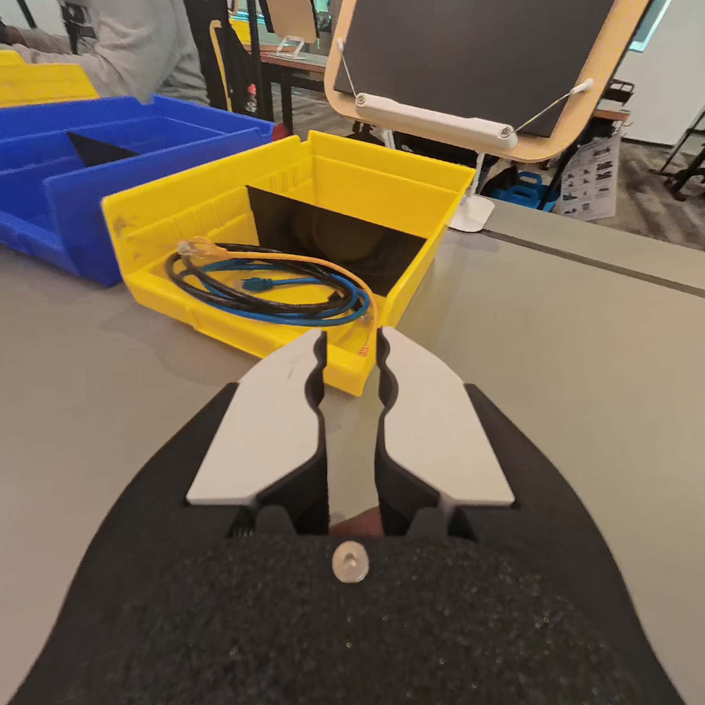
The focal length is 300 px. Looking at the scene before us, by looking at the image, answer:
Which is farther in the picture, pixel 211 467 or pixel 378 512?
pixel 378 512

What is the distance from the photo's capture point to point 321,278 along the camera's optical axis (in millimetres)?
311

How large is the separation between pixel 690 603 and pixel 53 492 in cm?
36.3

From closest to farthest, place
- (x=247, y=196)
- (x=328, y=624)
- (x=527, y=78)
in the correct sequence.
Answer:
(x=328, y=624) < (x=247, y=196) < (x=527, y=78)

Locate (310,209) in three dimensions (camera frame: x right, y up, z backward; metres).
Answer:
(-0.040, 0.138, -0.291)

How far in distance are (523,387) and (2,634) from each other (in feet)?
1.126

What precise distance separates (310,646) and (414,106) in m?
0.498

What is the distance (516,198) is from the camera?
5.975 feet

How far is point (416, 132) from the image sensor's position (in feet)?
1.307

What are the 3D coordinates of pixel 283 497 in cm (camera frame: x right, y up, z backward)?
(-1.5, -3.2, -6.6)

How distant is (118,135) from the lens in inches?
16.50

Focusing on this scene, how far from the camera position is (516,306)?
0.345 meters

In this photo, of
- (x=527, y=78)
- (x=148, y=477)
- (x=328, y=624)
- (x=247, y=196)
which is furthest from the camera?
(x=527, y=78)

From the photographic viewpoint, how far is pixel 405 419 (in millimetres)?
81

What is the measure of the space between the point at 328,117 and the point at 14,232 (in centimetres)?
483.3

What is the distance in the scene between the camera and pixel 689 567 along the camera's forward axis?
176mm

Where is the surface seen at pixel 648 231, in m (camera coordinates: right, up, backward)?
(2.302, 0.937, -2.325)

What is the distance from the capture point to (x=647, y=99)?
4.388 metres

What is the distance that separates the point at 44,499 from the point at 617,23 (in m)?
0.634

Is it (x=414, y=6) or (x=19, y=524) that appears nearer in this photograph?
(x=19, y=524)

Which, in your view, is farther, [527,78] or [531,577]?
[527,78]

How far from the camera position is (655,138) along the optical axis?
4.584m

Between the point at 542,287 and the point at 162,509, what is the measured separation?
43.5cm
